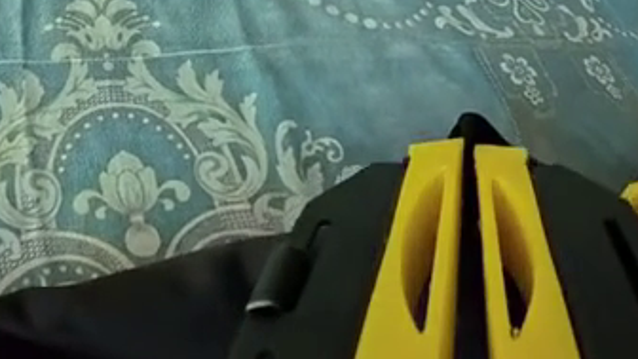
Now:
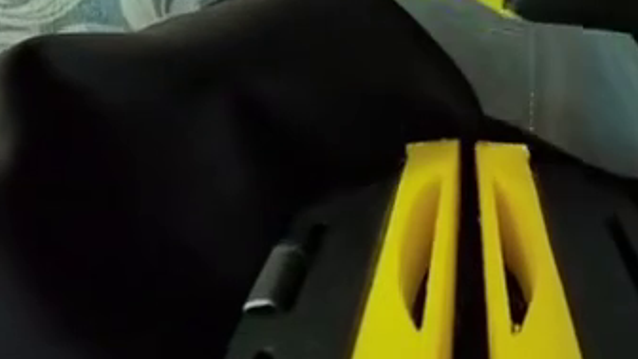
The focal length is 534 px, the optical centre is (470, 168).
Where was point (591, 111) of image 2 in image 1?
[576, 168]
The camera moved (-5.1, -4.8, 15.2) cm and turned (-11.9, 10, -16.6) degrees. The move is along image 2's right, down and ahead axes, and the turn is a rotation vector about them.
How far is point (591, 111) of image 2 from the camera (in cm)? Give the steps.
Match in image 1: (576, 168)
Lens distortion: small
Without the rotation = (576, 168) rotated by (11.9, -10, 16.6) degrees = (495, 75)
Shift in x = 495 − 591 = -96 px
Pixels from centre = 495 − 470 = 25 px
Depth = (focal length × move right − pixels from centre × move ahead) ÷ shift = (534 × (-5.1) − 25 × 15.2) ÷ (-96) = (-2723.4 − 380) ÷ (-96) = -3103.4 ÷ (-96) = 32.3 cm
